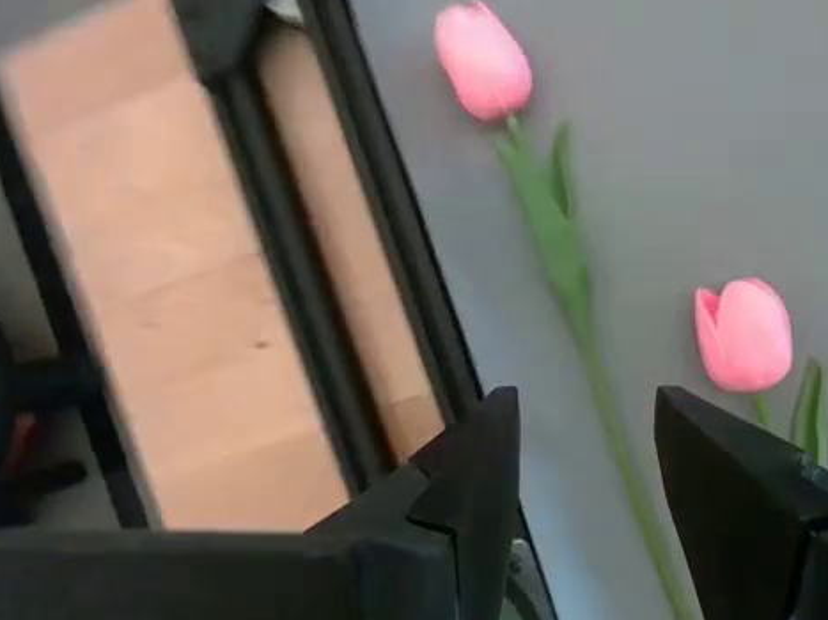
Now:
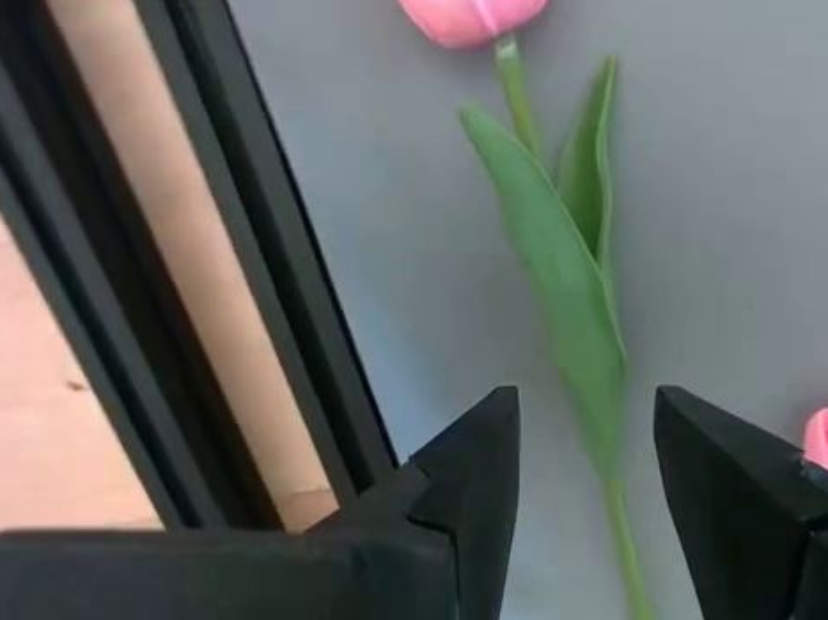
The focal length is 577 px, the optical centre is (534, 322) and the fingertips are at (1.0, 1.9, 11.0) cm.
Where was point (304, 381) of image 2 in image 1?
[414, 311]
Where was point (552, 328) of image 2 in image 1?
[544, 255]
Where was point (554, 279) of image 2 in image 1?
[544, 226]
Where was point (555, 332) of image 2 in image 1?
[546, 257]
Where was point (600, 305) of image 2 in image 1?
[569, 241]
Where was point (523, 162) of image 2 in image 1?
[526, 168]
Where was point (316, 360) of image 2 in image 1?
[421, 294]
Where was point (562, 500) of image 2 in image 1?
[555, 369]
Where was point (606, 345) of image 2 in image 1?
[575, 257]
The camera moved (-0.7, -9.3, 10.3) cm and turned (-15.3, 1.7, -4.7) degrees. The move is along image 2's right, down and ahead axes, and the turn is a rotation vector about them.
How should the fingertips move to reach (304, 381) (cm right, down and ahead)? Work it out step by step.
Same point in image 1: (414, 311)
Lens distortion: small
Corrected for the turn = (414, 311) rotated by (15.3, -1.7, 4.7) degrees = (398, 140)
Shift in y = 140 − 381 = -241 px
Pixels from centre = 140 − 322 = -182 px
Depth = (focal length × move down − pixels from centre × move ahead) ÷ shift = (577 × (-9.3) − (-182) × 10.3) ÷ (-241) = (-5366.1 − (-1874.6)) ÷ (-241) = -3491.5 ÷ (-241) = 14.5 cm
Right of the camera = (x − centre x) × depth ÷ focal length = (304 − 534) × 14.5 ÷ 577 = -5.8 cm
Down from the camera = (y − centre y) × depth ÷ focal length = (381 − 322) × 14.5 ÷ 577 = 1.5 cm
Offset = (right, down, depth) − fingertips = (-5.8, 1.5, 14.5) − (1.0, 1.9, 11.0) = (-6.8, -0.4, 3.5) cm
Between the fingers? no
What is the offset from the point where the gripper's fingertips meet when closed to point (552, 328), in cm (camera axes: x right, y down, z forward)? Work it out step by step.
Same point in image 1: (544, 255)
Lens distortion: small
Corrected for the turn = (544, 255) rotated by (15.3, -1.7, 4.7) degrees = (539, 90)
Shift in y = 90 − 328 = -238 px
Pixels from centre = 90 − 322 = -232 px
Depth = (focal length × move down − pixels from centre × move ahead) ÷ shift = (577 × (-9.3) − (-232) × 10.3) ÷ (-238) = (-5366.1 − (-2389.6)) ÷ (-238) = -2976.5 ÷ (-238) = 12.5 cm
Right of the camera = (x − centre x) × depth ÷ focal length = (552 − 534) × 12.5 ÷ 577 = 0.4 cm
Down from the camera = (y − centre y) × depth ÷ focal length = (328 − 322) × 12.5 ÷ 577 = 0.1 cm
Offset = (right, down, depth) − fingertips = (0.4, 0.1, 12.5) − (1.0, 1.9, 11.0) = (-0.6, -1.8, 1.5) cm
Between the fingers? no
